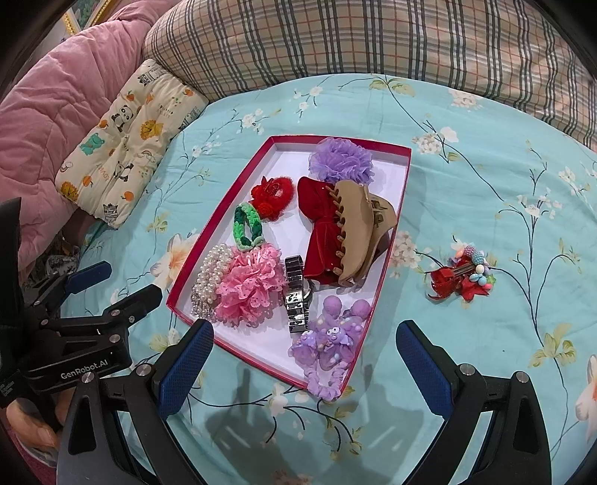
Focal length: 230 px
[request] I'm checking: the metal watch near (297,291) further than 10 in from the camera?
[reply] no
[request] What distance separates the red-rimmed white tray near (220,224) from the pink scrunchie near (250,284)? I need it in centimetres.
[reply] 12.3 cm
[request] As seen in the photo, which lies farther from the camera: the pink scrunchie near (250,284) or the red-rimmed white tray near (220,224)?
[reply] the red-rimmed white tray
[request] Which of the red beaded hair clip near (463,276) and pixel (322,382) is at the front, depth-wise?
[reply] pixel (322,382)
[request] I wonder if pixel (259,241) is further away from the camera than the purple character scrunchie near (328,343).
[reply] yes
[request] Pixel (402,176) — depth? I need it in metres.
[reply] 0.259 m
